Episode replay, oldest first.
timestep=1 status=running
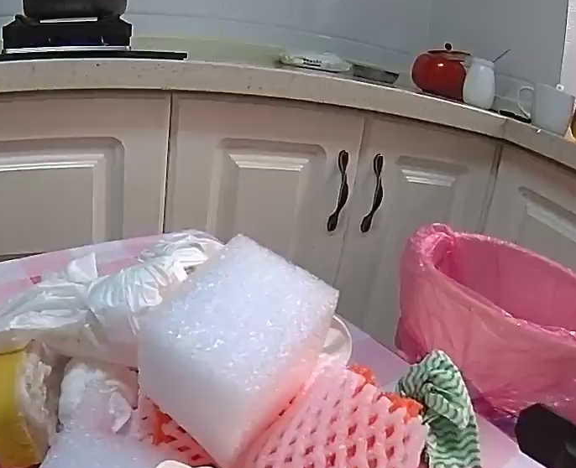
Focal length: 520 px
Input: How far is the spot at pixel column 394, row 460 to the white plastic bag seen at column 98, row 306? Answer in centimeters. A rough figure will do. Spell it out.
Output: Seventeen centimetres
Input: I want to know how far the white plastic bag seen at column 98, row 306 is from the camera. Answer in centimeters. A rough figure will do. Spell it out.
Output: Twenty-five centimetres
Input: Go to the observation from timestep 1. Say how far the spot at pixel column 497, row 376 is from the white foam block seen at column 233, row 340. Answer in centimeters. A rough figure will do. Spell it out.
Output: Twenty-nine centimetres
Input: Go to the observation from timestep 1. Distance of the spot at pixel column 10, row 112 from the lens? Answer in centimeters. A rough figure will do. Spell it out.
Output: Fifty-eight centimetres
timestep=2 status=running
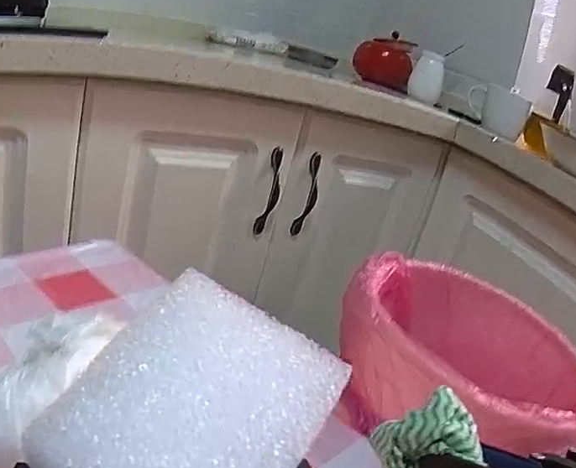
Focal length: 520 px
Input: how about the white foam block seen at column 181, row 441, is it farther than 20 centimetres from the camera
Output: Nope
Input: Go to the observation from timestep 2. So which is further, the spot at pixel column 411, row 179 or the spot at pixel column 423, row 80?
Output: The spot at pixel column 423, row 80
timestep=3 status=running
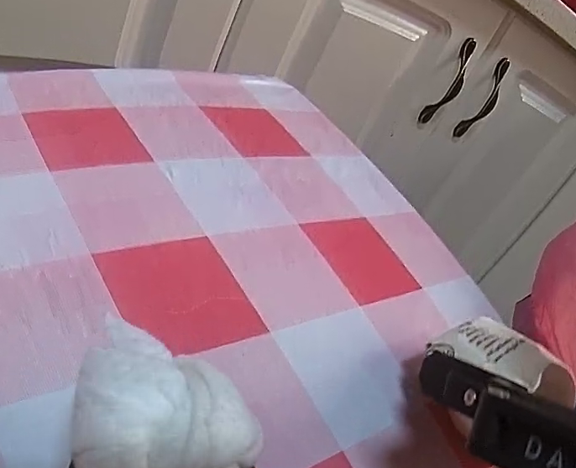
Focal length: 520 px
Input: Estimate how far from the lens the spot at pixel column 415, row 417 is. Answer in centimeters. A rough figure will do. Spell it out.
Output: Twenty-one centimetres
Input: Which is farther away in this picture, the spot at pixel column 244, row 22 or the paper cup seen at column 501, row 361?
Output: The spot at pixel column 244, row 22
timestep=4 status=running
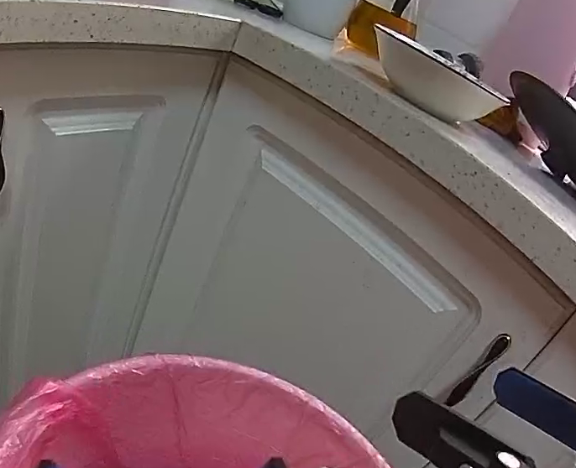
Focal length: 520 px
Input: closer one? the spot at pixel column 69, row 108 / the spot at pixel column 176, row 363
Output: The spot at pixel column 176, row 363
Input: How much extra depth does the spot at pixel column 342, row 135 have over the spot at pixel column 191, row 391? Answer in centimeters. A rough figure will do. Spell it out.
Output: Twenty-three centimetres
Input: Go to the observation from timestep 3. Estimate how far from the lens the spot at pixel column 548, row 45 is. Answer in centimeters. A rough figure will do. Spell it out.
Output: Fifty-eight centimetres
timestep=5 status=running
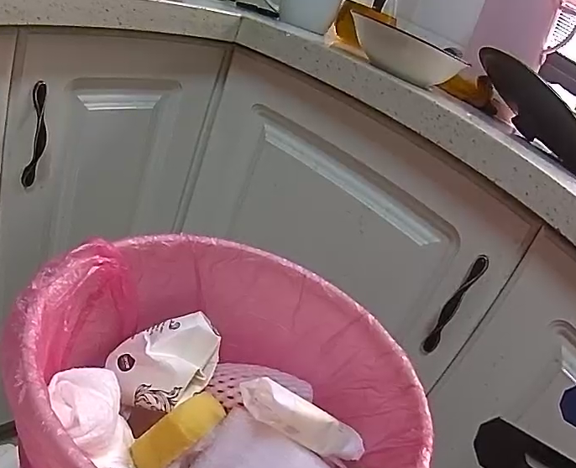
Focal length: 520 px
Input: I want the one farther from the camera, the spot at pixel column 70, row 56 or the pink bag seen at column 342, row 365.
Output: The spot at pixel column 70, row 56
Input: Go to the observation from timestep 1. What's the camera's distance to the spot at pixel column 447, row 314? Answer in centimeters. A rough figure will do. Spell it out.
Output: Forty-one centimetres
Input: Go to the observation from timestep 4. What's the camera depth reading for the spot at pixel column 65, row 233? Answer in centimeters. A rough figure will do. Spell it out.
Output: Fifty-six centimetres
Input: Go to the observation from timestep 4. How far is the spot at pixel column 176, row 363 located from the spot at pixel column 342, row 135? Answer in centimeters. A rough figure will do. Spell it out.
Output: Thirty-two centimetres
